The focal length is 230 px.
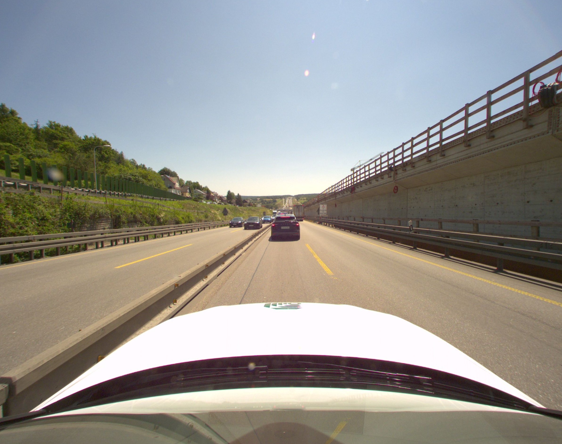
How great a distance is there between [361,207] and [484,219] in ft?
56.3

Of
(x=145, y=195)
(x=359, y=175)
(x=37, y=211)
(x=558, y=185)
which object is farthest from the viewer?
(x=145, y=195)

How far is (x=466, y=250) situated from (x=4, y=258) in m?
15.3

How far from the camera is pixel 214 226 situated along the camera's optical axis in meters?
32.2

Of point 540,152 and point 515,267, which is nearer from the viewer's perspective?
point 515,267

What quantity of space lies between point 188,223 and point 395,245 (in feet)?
74.4

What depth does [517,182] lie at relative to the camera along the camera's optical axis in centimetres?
906

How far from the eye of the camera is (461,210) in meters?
12.0

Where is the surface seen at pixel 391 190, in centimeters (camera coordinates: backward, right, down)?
(-1944, 938, -269)

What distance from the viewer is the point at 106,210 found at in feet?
45.1

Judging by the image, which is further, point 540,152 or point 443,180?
point 443,180

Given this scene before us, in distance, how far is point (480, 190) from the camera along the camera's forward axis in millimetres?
10770

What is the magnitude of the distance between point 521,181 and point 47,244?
18.9 m

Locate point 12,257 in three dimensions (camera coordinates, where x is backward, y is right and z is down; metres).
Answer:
(-8.17, -9.66, 1.24)

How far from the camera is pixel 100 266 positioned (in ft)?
23.5

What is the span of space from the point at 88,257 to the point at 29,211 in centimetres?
351

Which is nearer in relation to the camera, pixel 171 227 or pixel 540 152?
pixel 540 152

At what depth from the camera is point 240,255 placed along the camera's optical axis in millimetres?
9023

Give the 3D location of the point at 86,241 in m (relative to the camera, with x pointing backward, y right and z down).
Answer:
(-10.89, -9.30, 0.90)

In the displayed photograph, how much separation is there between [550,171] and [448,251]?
13.6 feet

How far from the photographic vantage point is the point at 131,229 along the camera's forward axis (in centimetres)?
1431

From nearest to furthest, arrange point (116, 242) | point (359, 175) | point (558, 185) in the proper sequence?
point (558, 185), point (116, 242), point (359, 175)

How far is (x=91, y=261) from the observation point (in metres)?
8.08
